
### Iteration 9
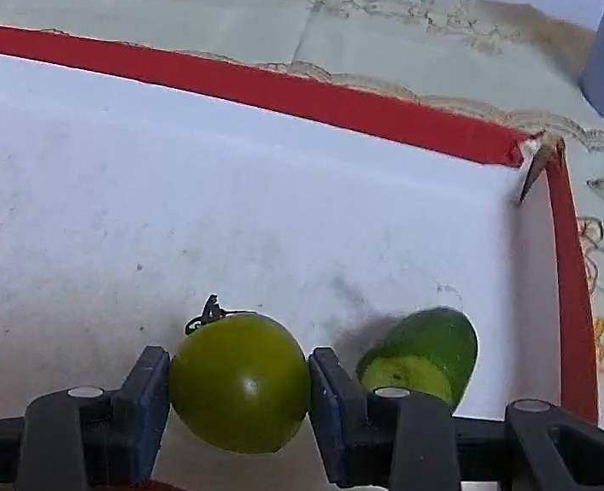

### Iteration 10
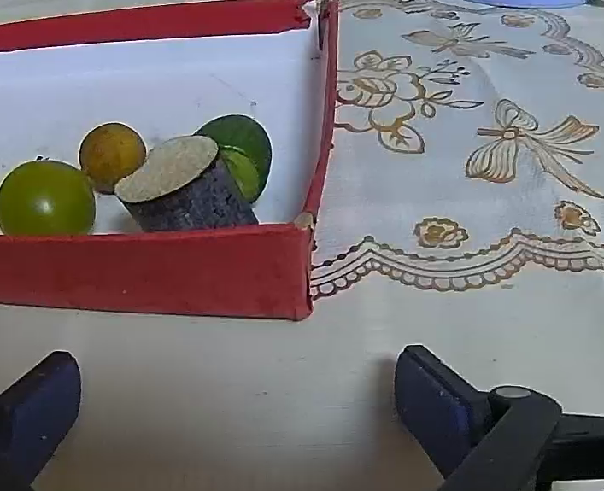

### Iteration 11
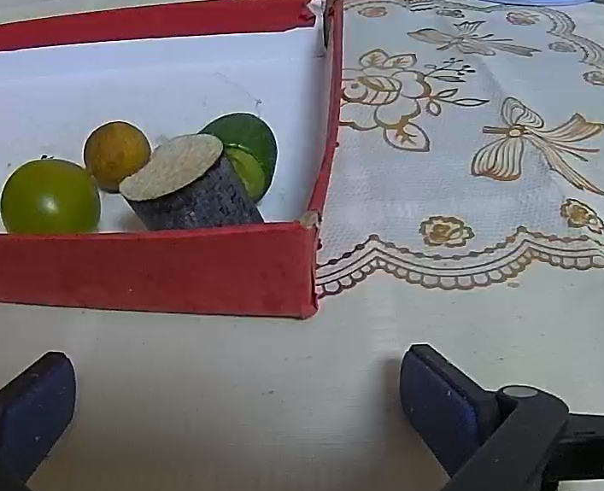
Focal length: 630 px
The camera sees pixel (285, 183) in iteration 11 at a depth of 0.242 meters.
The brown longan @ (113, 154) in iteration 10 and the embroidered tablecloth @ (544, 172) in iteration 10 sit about 0.170 meters from each other.
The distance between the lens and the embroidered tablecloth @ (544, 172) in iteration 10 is 0.245 meters.
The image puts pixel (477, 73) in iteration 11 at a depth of 0.311 meters.
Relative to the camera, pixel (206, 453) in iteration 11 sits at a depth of 0.154 meters.
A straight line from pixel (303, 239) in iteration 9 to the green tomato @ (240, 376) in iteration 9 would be 0.124 meters long.
